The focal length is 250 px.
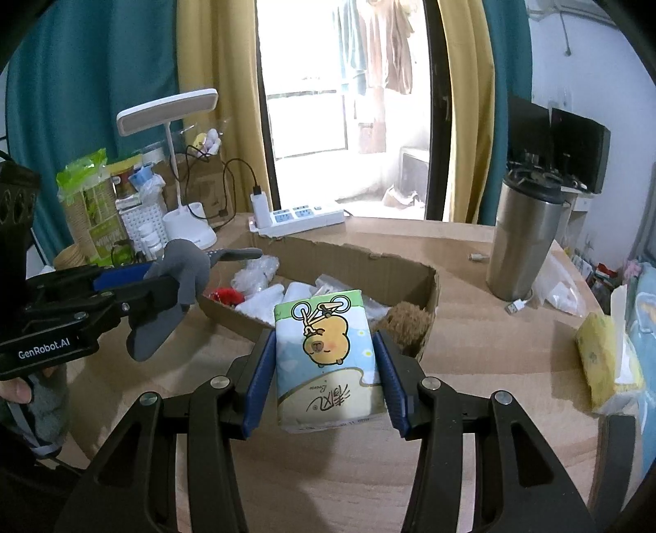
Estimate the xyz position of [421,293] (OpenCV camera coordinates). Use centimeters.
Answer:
(10.9, 2.9, 26.8)

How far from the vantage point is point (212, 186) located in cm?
51.6

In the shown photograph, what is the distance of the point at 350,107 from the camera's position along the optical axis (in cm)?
207.4

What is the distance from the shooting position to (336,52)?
3.918ft

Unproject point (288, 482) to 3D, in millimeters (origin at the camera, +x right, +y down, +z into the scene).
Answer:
(-29, 174, 149)

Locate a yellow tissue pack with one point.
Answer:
(603,357)

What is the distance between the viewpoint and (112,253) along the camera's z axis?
0.403 metres

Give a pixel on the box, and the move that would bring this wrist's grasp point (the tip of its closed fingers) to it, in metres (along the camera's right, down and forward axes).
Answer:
(357, 258), offset (0.037, -0.047, 0.160)

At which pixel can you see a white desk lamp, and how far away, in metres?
[185, 213], 0.451 metres

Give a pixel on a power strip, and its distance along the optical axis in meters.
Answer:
[299, 215], 0.486 meters

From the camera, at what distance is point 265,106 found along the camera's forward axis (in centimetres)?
67.6

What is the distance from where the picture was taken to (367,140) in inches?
88.95

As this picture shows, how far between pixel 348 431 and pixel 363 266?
178mm

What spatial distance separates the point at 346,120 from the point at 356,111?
13.4cm

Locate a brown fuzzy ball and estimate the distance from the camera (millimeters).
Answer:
[410, 322], 193 millimeters

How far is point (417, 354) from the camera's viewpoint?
0.560 feet

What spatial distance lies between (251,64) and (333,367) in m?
0.666

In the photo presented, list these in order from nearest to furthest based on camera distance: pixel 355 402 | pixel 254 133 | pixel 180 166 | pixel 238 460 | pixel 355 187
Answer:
1. pixel 355 402
2. pixel 238 460
3. pixel 180 166
4. pixel 254 133
5. pixel 355 187

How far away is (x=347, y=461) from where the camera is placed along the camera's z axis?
0.533ft

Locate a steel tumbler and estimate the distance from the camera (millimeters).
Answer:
(525, 238), 224 millimeters

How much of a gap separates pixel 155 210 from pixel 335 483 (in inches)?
21.47

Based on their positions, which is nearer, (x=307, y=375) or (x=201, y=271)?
(x=307, y=375)

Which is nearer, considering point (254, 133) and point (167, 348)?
point (167, 348)
